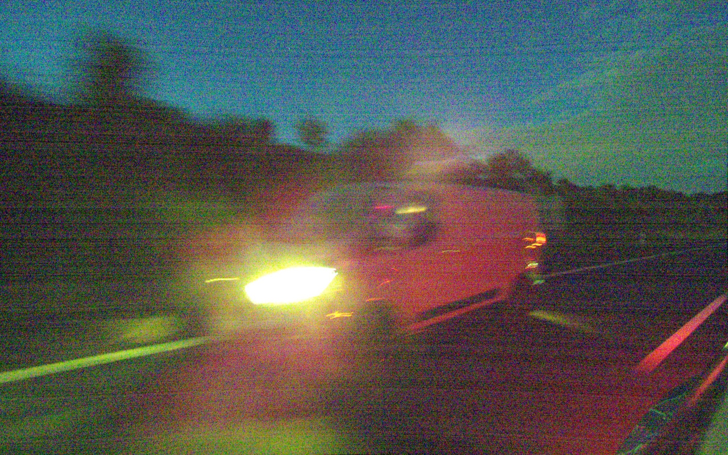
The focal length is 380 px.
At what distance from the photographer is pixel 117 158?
47.3 feet

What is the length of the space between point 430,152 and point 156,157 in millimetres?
16588

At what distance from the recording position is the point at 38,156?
12516 mm

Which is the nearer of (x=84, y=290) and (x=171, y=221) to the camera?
(x=84, y=290)

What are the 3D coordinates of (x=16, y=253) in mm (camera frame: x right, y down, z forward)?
(-8404, 715, 9244)

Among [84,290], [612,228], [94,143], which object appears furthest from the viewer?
[612,228]

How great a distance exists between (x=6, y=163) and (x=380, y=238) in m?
16.2

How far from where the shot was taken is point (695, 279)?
10.6 m

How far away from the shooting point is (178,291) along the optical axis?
8.20 m

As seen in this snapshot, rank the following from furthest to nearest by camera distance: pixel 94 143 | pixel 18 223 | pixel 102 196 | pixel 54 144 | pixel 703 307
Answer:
pixel 94 143 > pixel 102 196 > pixel 54 144 > pixel 18 223 > pixel 703 307

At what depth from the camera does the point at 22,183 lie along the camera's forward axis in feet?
40.3

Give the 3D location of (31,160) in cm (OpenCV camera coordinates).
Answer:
(-1142, -210, 1312)

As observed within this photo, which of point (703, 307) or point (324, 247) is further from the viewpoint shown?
point (703, 307)

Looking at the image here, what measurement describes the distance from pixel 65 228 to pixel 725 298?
54.5 feet

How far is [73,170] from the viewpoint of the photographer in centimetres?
1301

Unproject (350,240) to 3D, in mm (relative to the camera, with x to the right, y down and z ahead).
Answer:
(-97, 185, 4063)

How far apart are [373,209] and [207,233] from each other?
9.53 m

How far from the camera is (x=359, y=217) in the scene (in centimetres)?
461

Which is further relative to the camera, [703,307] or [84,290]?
[84,290]

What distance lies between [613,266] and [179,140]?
17.3 m

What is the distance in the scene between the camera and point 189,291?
8.27 meters

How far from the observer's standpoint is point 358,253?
12.2ft

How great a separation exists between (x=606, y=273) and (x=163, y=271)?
12.7 m
